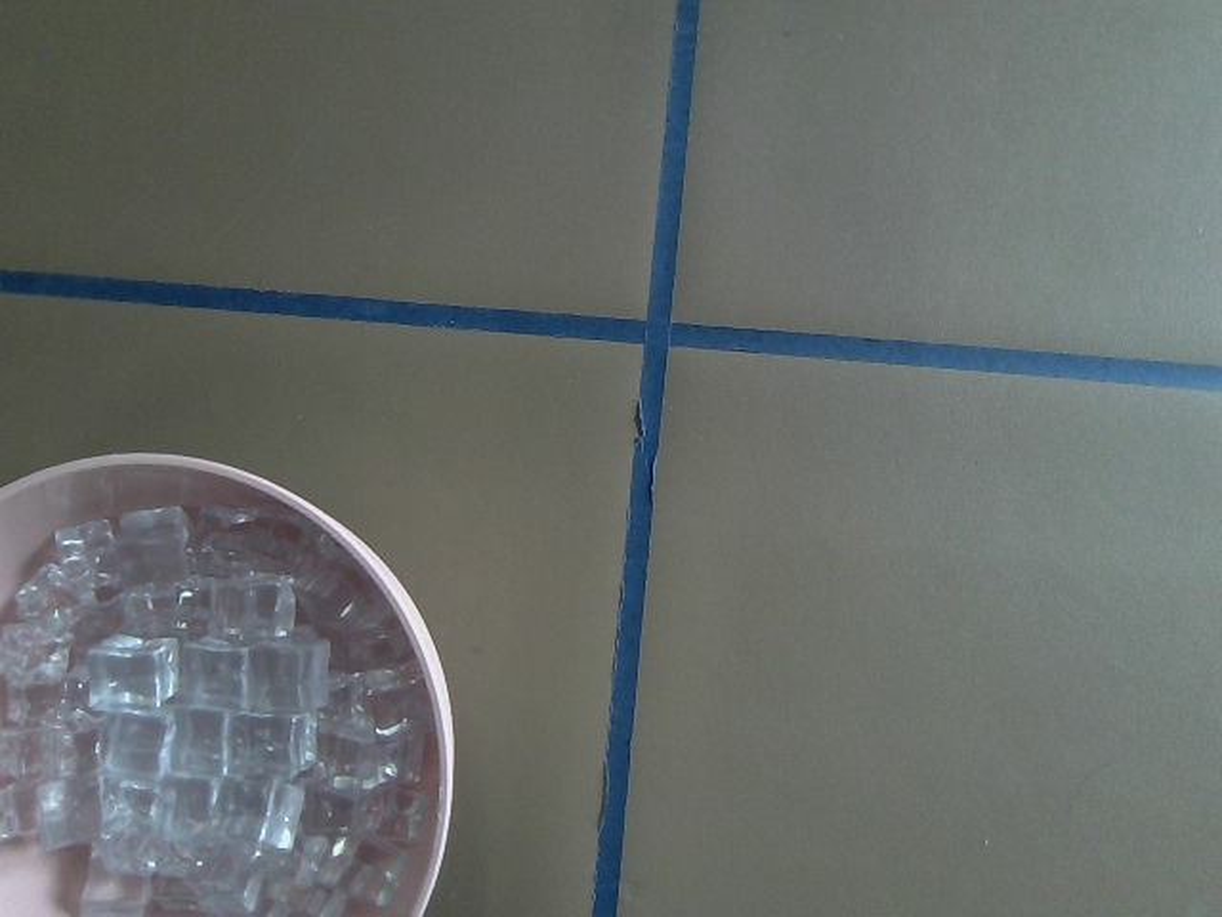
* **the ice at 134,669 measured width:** 0.030 m
